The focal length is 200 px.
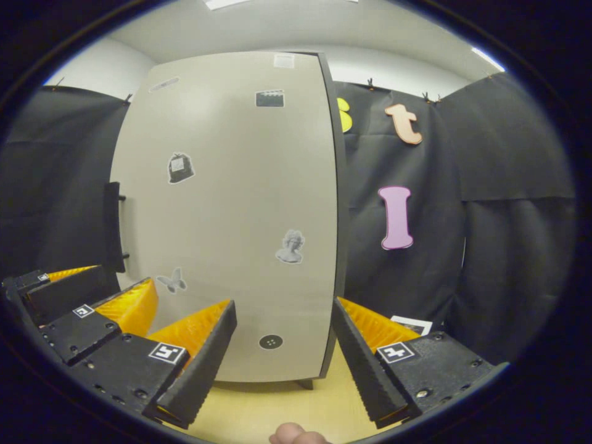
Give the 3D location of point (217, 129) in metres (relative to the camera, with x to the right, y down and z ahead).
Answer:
(-0.102, -0.143, 0.224)

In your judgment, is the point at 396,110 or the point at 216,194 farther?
the point at 396,110

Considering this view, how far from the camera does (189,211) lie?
0.216 metres

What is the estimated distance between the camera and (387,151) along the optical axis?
762 millimetres

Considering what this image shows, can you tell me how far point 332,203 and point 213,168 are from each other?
0.523 ft

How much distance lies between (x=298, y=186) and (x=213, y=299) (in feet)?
0.655

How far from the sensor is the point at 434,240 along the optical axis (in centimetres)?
69.8

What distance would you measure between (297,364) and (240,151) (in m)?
0.386

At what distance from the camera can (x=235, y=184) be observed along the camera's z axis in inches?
9.11

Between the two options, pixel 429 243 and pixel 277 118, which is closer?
pixel 277 118

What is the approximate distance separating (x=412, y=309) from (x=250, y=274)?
79.6 centimetres

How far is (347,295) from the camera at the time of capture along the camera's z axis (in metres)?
0.678

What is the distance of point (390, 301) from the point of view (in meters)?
0.675

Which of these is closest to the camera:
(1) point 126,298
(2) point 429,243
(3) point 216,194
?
(1) point 126,298

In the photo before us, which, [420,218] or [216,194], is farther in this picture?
[420,218]

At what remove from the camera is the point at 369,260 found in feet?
2.274

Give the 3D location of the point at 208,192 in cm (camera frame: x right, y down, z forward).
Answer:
(-10.7, -4.2, 22.4)

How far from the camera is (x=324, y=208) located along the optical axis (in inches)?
9.79

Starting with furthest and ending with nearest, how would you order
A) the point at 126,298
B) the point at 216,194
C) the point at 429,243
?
1. the point at 429,243
2. the point at 216,194
3. the point at 126,298

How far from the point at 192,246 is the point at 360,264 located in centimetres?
61.6

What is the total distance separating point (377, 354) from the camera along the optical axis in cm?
6.6

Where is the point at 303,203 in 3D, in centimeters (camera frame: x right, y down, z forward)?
(1.0, -2.6, 24.5)

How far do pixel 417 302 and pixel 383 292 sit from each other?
197 mm
